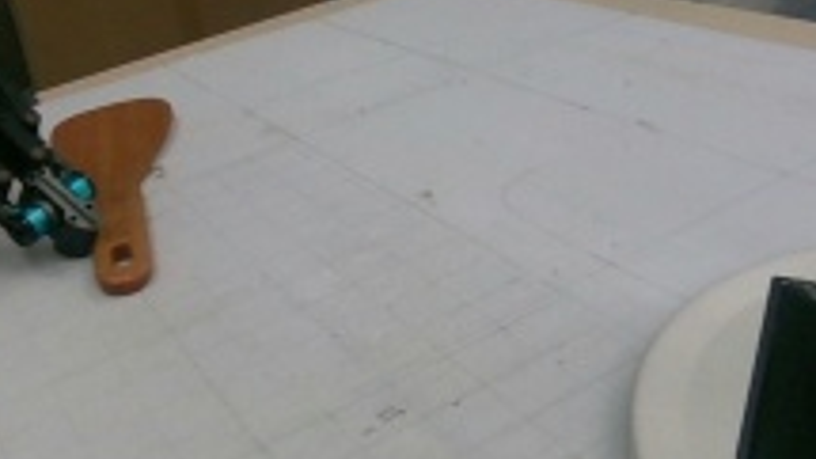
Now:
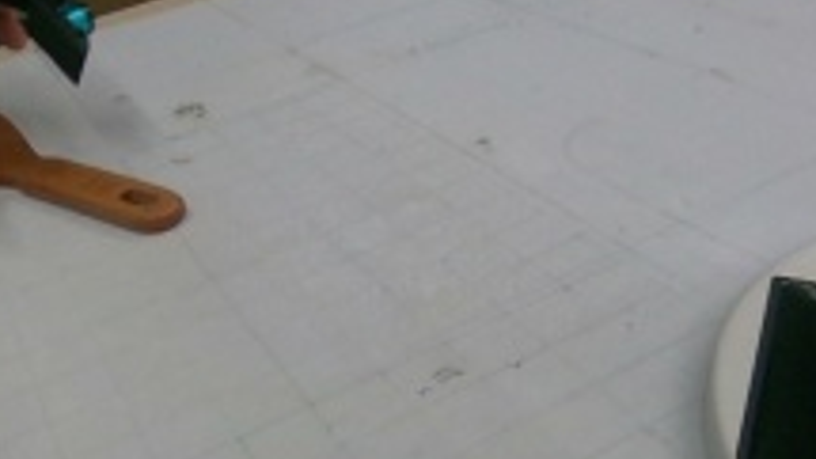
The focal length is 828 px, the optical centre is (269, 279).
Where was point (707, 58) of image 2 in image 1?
[635, 110]
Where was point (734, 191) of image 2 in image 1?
[658, 234]
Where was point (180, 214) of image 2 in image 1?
[141, 272]
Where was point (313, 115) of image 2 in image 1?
[267, 173]
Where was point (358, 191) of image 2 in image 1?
[309, 244]
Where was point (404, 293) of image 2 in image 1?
[351, 339]
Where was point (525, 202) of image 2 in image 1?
[466, 250]
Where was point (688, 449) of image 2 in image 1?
out of view
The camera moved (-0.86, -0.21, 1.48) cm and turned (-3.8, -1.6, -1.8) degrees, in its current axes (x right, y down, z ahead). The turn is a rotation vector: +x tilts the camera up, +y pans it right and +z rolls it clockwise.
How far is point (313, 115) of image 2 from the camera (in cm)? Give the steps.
In image 1: (267, 173)
Lens distortion: small
Corrected for the turn = (267, 173) rotated by (3.8, 1.6, 1.8) degrees = (294, 117)
Parallax in x = 294 − 313 = -19 px
Pixels from centre = 294 − 269 = 25 px
Depth = (focal length × move right − pixels from centre × move ahead) ÷ parallax = (828 × (-0.86) − 25 × 1.48) ÷ (-19) = (-712.08 − 37) ÷ (-19) = -749.08 ÷ (-19) = 39.4 cm
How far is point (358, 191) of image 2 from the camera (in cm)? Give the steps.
In image 1: (309, 244)
Lens distortion: small
Corrected for the turn = (309, 244) rotated by (3.8, 1.6, 1.8) degrees = (334, 190)
Parallax in x = 334 − 358 = -24 px
Pixels from centre = 334 − 269 = 65 px
Depth = (focal length × move right − pixels from centre × move ahead) ÷ parallax = (828 × (-0.86) − 65 × 1.48) ÷ (-24) = (-712.08 − 96.2) ÷ (-24) = -808.28 ÷ (-24) = 33.7 cm
